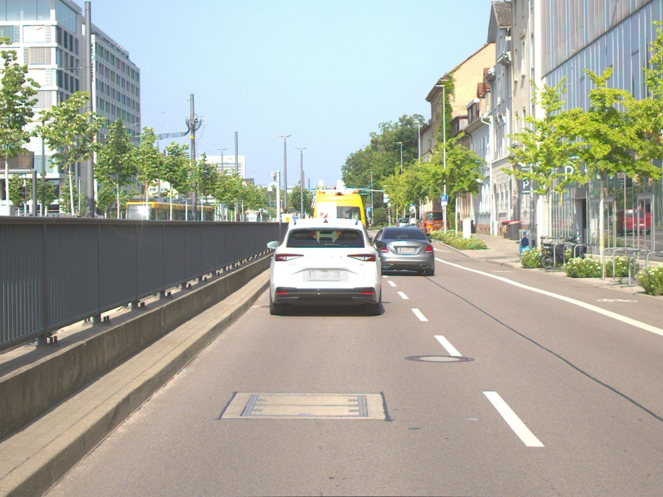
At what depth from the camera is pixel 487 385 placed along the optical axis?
1299cm

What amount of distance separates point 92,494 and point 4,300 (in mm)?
2105

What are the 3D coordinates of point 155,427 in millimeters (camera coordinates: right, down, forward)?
(-1279, 1292, 10350)

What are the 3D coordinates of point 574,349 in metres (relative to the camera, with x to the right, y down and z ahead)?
(2.90, 1.20, 16.90)

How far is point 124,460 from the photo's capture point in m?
9.00

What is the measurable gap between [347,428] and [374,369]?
154 inches

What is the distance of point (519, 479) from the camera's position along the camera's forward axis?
845 cm

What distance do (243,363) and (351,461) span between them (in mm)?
5974

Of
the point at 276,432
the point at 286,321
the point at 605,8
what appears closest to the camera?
the point at 276,432

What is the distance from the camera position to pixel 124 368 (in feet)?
42.2

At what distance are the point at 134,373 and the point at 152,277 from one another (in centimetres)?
402

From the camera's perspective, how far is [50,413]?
9.93m

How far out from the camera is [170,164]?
69993 mm

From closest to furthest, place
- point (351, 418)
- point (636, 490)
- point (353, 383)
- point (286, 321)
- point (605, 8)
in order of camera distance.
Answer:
point (636, 490) < point (351, 418) < point (353, 383) < point (286, 321) < point (605, 8)

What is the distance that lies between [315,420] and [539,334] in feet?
29.1

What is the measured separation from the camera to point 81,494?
7.82m

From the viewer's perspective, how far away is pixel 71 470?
332 inches

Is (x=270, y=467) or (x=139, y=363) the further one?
(x=139, y=363)

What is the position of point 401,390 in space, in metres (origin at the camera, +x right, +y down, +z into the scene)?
(0.62, 1.26, 12.62)

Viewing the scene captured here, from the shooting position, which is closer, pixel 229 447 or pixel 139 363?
pixel 229 447

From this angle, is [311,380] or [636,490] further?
[311,380]

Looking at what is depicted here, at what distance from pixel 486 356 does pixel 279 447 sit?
6.72 m

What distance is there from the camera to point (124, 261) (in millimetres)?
14328
